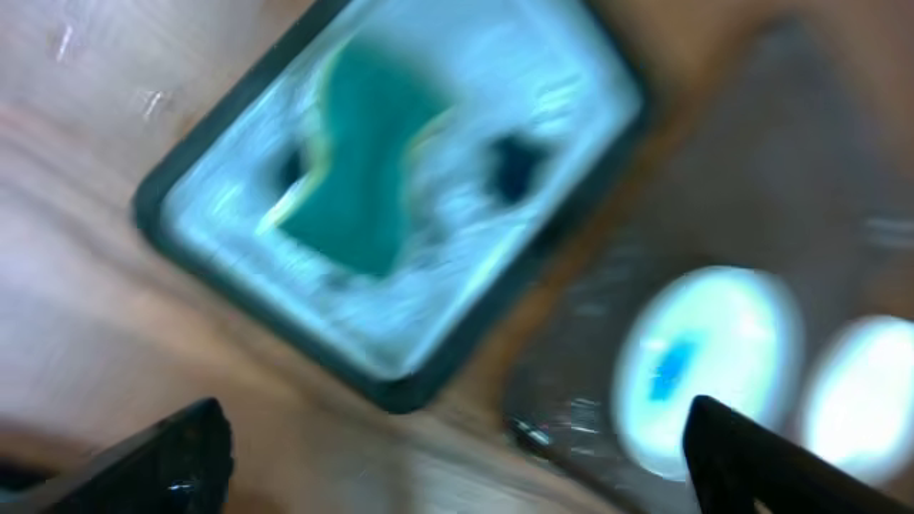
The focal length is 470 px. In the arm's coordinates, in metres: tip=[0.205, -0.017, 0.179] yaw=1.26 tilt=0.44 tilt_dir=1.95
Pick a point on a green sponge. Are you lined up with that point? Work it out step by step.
Green sponge: at (344, 213)
Where the gripper would land: (345, 261)
Error right in the picture ~ 0.001 m
Error up in the picture ~ 0.028 m
Picture right, in the arm's axes = (cos(yaw), sin(yaw)) = (cos(1.26), sin(1.26)) = (0.306, 0.952)
Picture up, in the arm's axes = (-sin(yaw), cos(yaw)) = (-0.952, 0.306)
Move = error right * picture right + error up * picture up = 0.001 * (0.306, 0.952) + 0.028 * (-0.952, 0.306) = (-0.026, 0.010) m
New position = tip + move = (0.205, -0.017) + (-0.026, 0.010) = (0.179, -0.007) m
Distance to move = sqrt((-0.026)**2 + 0.010**2) = 0.028 m
Lined up (within 0.02 m)? 0.028 >= 0.02, so no
